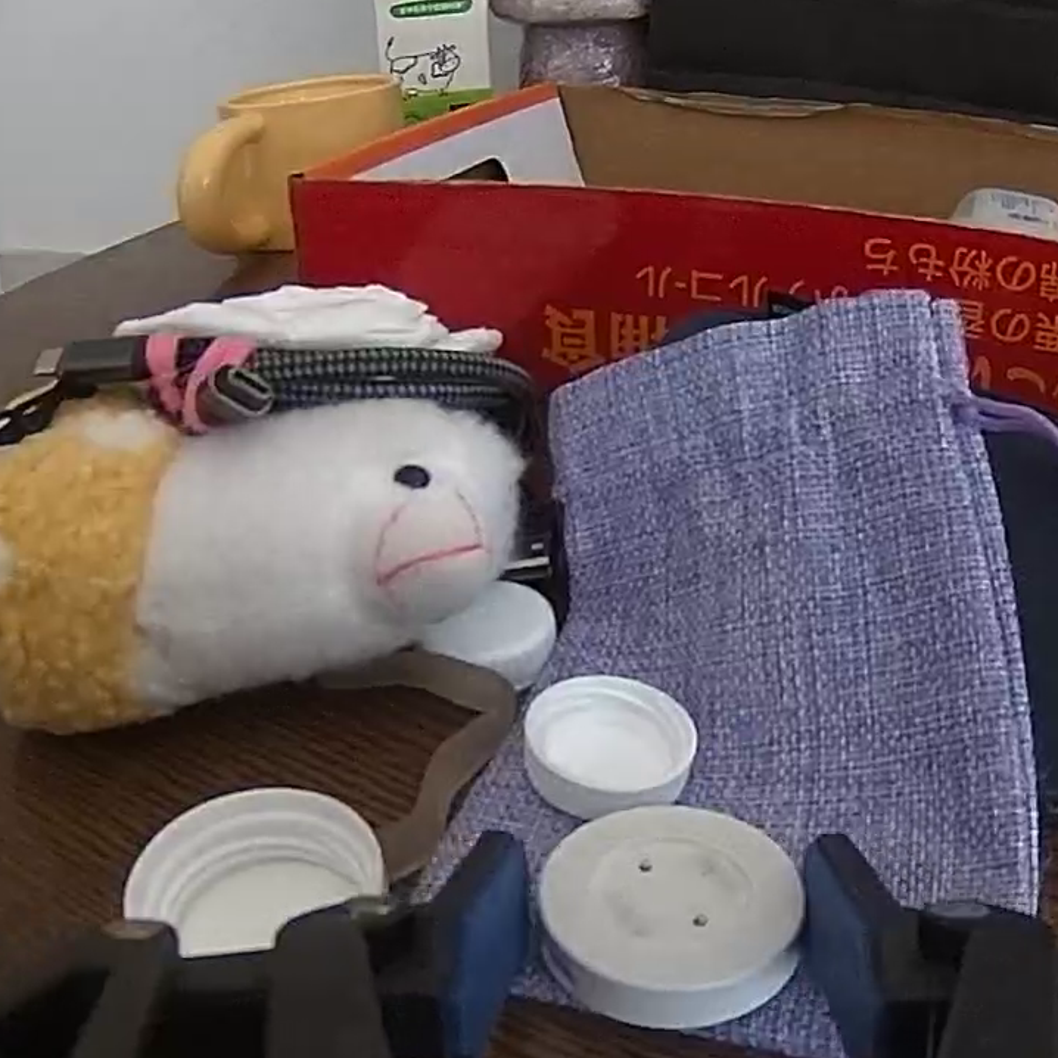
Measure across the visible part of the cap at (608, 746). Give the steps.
Actual size: about 3.0 cm
Edge pixels: (523, 750), (697, 743)
Apparent size = sqrt((697 - 523)^2 + (750 - 743)^2) = 174 px
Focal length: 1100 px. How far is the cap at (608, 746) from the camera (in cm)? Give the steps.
Distance = focal length * actual size / apparent size = 1100 * 3.0 / 174 = 19.0 cm
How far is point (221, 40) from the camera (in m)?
0.886
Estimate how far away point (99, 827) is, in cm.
18.5
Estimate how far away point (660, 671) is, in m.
0.209
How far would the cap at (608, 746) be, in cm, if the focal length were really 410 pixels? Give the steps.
Distance = focal length * actual size / apparent size = 410 * 3.0 / 174 = 7.1 cm
